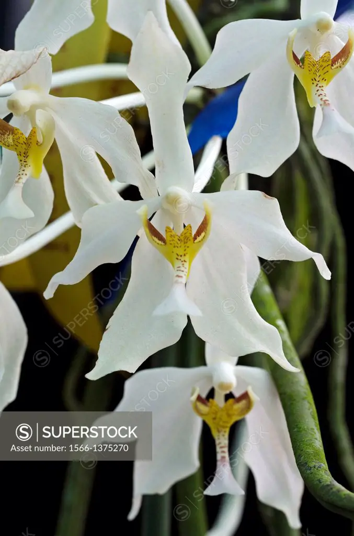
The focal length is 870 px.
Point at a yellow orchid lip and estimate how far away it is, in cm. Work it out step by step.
Position in the image: (221, 434)
Endpoints: (221, 492), (228, 400)
Size in pixels = sqrt((228 - 221)^2 + (492 - 400)^2) = 92 px
Physical size: about 2.0 cm
Distance = focal length * physical size / size in pixels = 870 * 2.0 / 92 = 18.9 cm
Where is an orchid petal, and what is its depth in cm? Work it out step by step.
Position in the image: (163, 102)
Endpoints: (149, 13), (178, 185)
Size in pixels = sqrt((178 - 149)^2 + (185 - 13)^2) = 174 px
Physical size: about 3.1 cm
Distance = focal length * physical size / size in pixels = 870 * 3.1 / 174 = 15.5 cm
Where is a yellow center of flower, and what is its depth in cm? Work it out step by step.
Position in the image: (178, 243)
Endpoints: (142, 224), (197, 253)
Size in pixels = sqrt((197 - 142)^2 + (253 - 224)^2) = 62 px
Physical size: about 1.1 cm
Distance = focal length * physical size / size in pixels = 870 * 1.1 / 62 = 15.4 cm
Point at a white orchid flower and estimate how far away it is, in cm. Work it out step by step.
Position in the image: (178, 243)
Endpoints: (151, 15), (200, 336)
Size in pixels = sqrt((200 - 151)^2 + (336 - 15)^2) = 325 px
Physical size: about 5.9 cm
Distance = focal length * physical size / size in pixels = 870 * 5.9 / 325 = 15.8 cm
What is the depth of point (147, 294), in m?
0.164
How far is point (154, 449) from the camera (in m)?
0.207
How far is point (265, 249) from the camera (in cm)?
15.7
